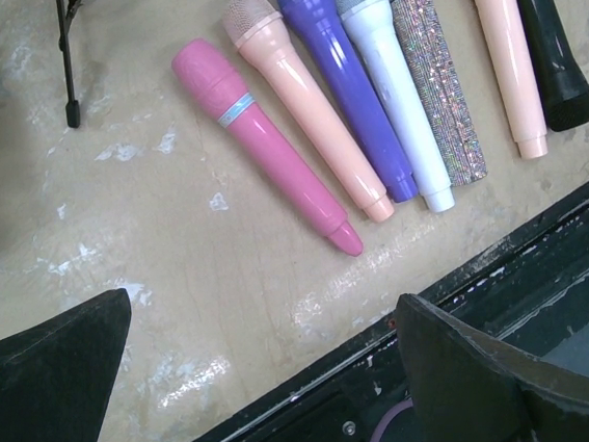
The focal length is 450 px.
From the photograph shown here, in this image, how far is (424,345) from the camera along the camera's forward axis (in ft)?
0.392

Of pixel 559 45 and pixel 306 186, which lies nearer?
pixel 306 186

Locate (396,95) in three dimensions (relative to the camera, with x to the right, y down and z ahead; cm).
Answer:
(9.3, -11.6, 41.6)

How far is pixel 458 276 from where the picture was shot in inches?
18.56

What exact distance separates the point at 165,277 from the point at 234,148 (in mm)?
132

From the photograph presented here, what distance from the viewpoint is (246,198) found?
1.362 feet

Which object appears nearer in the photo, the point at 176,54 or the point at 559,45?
the point at 176,54

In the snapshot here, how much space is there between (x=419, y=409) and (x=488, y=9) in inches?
17.26

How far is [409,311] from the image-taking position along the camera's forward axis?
0.433ft

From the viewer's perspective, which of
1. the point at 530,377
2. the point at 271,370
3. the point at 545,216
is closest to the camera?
the point at 530,377

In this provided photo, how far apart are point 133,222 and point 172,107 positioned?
4.22 inches

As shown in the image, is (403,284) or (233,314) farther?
(403,284)

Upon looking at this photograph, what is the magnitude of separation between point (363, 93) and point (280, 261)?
0.172m

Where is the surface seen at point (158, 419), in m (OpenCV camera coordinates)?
(-0.124, 0.181, 0.401)

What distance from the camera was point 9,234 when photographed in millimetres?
368

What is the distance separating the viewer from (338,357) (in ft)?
1.448

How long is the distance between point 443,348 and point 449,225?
0.383 meters

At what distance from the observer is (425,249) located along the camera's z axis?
1.514ft

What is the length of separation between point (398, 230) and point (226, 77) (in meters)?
0.222

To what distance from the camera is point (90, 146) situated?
1.253 feet

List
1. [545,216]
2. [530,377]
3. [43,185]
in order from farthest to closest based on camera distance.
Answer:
1. [545,216]
2. [43,185]
3. [530,377]

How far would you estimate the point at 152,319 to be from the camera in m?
0.398

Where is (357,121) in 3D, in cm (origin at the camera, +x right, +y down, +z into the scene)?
(5.8, -9.1, 41.4)
